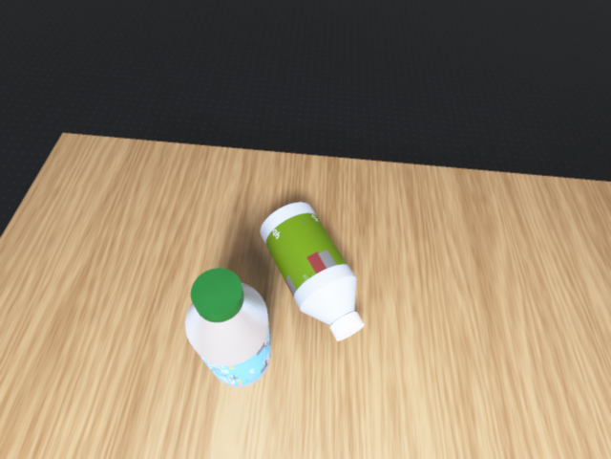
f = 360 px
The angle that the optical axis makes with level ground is 58 degrees.
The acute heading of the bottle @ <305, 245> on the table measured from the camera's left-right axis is 62 degrees.
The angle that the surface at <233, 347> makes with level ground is 65 degrees.
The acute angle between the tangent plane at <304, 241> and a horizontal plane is 7 degrees.
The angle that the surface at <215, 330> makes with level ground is 65 degrees.
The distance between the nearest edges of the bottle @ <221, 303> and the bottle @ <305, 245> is 39 mm.
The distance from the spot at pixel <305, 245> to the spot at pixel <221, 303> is 153 mm.
